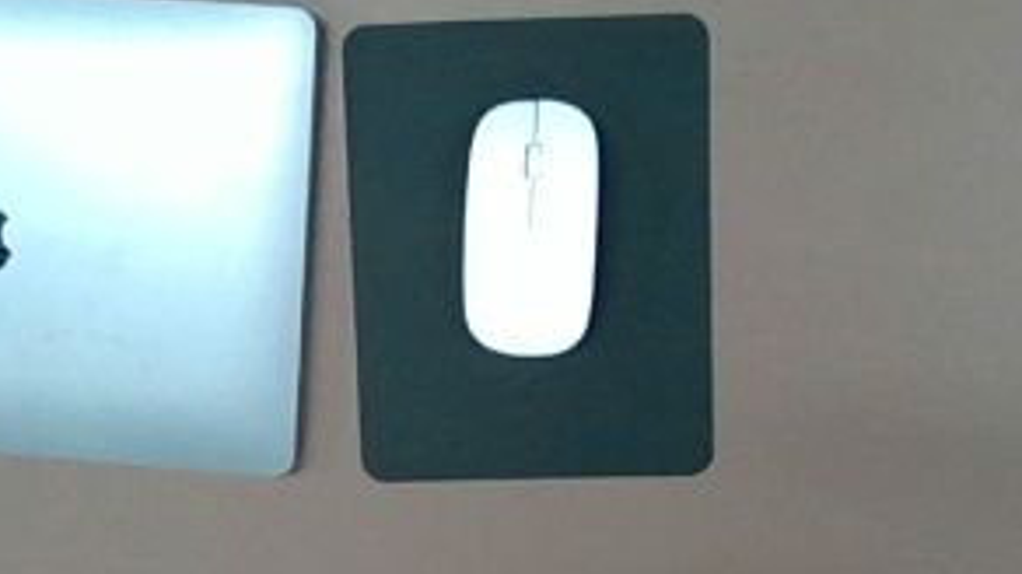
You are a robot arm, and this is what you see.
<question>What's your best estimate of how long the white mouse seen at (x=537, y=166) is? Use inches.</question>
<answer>4.4 inches.</answer>
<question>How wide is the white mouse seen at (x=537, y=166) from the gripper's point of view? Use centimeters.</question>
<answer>5.9 centimeters.</answer>
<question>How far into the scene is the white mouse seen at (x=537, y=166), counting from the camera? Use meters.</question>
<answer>0.600 meters.</answer>
